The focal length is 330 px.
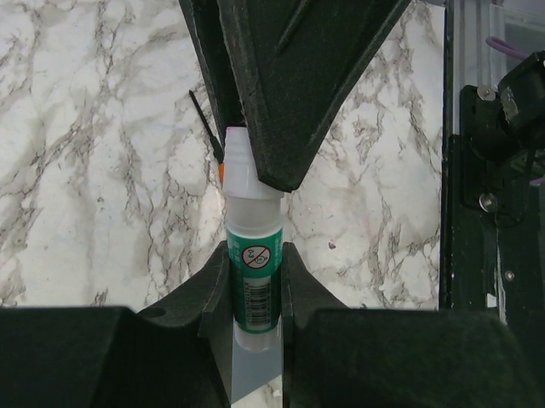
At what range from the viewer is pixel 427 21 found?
0.55m

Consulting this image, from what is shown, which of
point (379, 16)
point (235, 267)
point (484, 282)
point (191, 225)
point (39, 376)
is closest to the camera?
point (39, 376)

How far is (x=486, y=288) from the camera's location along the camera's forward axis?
414mm

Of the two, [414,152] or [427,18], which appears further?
[427,18]

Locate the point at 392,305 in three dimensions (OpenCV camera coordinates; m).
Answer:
(0.139, 0.115, 0.392)

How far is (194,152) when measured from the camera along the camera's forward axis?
16.52 inches

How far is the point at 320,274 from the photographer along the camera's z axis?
0.39 m

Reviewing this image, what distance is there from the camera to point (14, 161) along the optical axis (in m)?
0.39

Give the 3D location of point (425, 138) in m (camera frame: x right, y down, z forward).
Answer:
(0.214, -0.099, 0.474)

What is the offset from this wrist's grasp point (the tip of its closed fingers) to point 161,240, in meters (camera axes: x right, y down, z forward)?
(-0.123, 0.019, 0.231)

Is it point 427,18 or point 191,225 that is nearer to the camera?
point 191,225

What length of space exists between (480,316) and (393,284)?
394 mm

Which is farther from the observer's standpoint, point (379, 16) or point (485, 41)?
point (485, 41)

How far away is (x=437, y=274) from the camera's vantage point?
41.2 centimetres

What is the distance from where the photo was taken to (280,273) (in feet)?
0.37

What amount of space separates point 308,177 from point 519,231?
0.968 ft

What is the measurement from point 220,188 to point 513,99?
354mm

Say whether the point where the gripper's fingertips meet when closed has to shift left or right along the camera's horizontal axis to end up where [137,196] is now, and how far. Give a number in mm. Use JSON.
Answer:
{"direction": "left", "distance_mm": 156}

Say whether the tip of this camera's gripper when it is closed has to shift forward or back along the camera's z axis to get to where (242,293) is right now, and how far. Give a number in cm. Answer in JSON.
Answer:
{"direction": "back", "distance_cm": 6.1}

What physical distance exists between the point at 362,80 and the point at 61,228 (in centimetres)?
44.2

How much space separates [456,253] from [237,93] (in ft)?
1.36

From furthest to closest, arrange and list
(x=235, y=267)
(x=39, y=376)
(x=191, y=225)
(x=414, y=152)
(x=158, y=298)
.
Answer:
(x=414, y=152)
(x=191, y=225)
(x=158, y=298)
(x=235, y=267)
(x=39, y=376)

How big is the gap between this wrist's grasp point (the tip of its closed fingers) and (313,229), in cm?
26.5

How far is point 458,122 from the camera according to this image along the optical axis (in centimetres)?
49.1

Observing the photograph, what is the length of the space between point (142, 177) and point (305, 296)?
36.2 cm

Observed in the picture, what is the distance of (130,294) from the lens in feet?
1.17

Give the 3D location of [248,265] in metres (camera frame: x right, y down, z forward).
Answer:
(-0.009, 0.019, 0.109)
